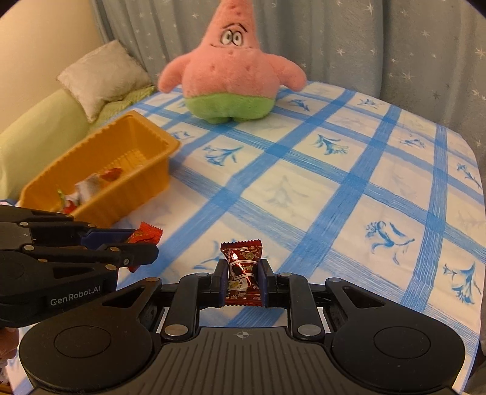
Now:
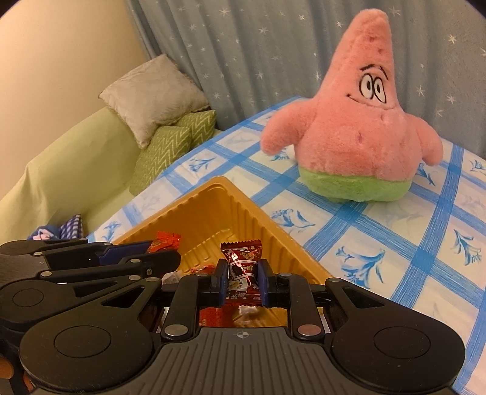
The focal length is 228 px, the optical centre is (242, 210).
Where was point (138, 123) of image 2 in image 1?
[89, 101]
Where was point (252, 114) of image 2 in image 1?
hidden
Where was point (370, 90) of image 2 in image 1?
[228, 39]
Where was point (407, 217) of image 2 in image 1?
[271, 127]
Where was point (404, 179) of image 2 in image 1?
[257, 95]
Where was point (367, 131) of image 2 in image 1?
[217, 62]
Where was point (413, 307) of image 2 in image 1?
[261, 177]
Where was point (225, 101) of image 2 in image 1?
hidden
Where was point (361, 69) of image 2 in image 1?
[223, 27]
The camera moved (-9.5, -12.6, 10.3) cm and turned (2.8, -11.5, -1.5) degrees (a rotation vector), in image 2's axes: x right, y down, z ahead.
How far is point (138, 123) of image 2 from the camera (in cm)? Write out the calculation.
Same point in image 1: (89, 101)
Lens distortion: too large to triangulate
Estimated depth ≈ 90.5 cm
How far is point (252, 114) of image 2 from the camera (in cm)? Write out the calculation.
Same point in image 1: hidden, so can't triangulate
Estimated depth ≈ 87.2 cm
